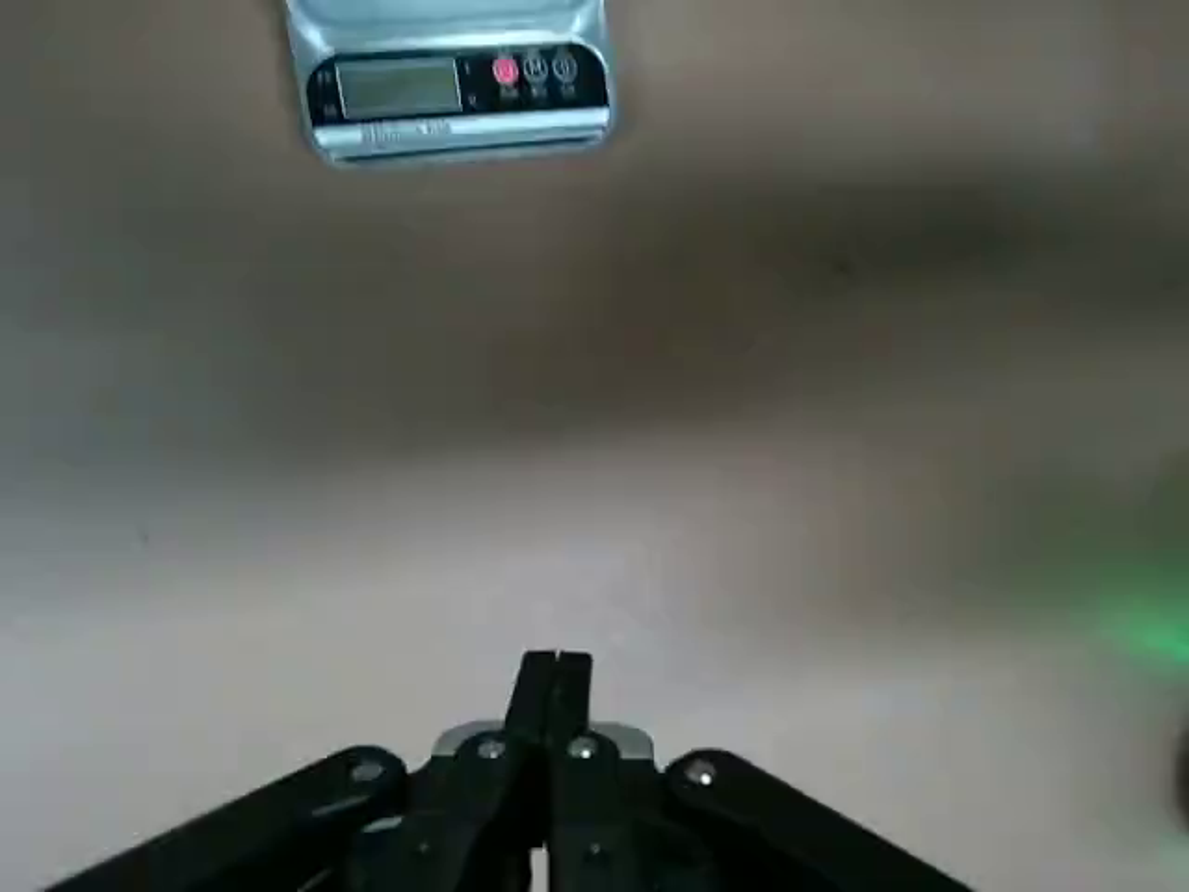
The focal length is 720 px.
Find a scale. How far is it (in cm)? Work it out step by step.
Position in the image: (402, 78)
Endpoints: (300, 82), (612, 82)
Size in the image = 612 - 300 = 312 px
Physical size: about 14.6 cm
Depth = focal length * physical size / size in the image = 720 * 14.6 / 312 = 33.7 cm
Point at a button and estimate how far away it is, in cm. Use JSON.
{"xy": [506, 69], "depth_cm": 34.3}
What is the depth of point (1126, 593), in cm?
48.9
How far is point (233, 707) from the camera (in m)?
0.370
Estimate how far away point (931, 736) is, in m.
0.468
